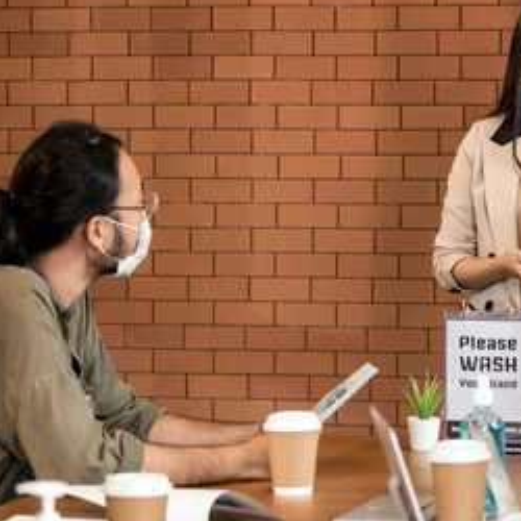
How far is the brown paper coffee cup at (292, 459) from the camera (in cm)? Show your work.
Edges: (292, 410), (292, 498)
Physical size ≈ 15.9 cm
Size in the image = 498 - 410 = 88 px
Focal length ≈ 1700 px
Depth = focal length · physical size / size in the image = 1700 · 15.9 / 88 = 307.2 cm
